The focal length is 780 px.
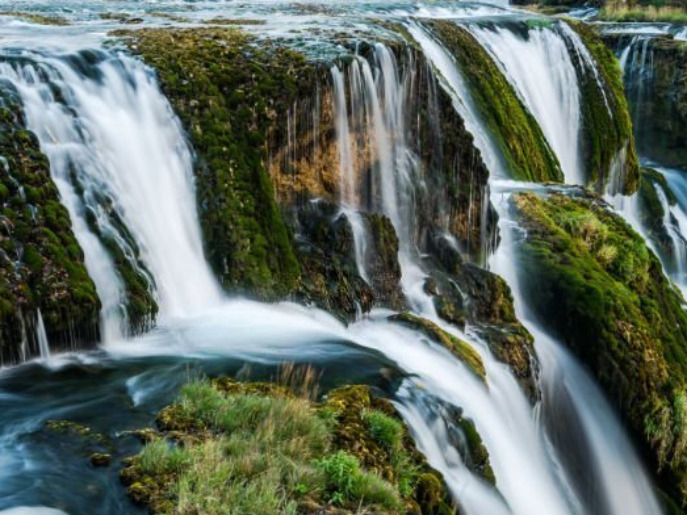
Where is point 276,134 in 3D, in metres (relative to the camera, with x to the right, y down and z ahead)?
(-0.88, -1.58, 10.13)

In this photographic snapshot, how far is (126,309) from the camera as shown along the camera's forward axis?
758 cm

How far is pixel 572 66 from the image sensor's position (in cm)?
1865

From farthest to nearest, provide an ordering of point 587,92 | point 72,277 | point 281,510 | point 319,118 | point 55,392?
1. point 587,92
2. point 319,118
3. point 72,277
4. point 55,392
5. point 281,510

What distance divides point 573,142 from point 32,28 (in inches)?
458

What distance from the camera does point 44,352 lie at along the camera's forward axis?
683 cm

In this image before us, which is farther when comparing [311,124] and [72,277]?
[311,124]

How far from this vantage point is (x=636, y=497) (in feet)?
27.7

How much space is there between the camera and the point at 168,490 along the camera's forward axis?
14.8ft

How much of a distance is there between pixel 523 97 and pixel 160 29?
26.1 feet

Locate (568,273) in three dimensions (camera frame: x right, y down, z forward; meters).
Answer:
(2.83, 0.23, 10.18)

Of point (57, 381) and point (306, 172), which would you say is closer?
point (57, 381)

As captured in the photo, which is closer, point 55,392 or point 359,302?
point 55,392

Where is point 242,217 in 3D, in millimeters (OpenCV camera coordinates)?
(-1216, -473, 9239)

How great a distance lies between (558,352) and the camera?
31.9 feet

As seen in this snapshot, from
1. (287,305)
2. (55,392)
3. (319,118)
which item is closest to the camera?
(55,392)

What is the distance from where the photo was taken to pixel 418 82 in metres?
11.8

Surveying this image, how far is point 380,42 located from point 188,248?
15.5ft

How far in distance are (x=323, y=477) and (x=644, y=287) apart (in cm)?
708

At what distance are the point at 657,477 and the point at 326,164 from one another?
18.0 ft

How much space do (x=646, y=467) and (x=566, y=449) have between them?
0.94m

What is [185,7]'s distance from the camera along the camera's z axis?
76.9 ft

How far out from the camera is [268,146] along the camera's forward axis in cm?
1001
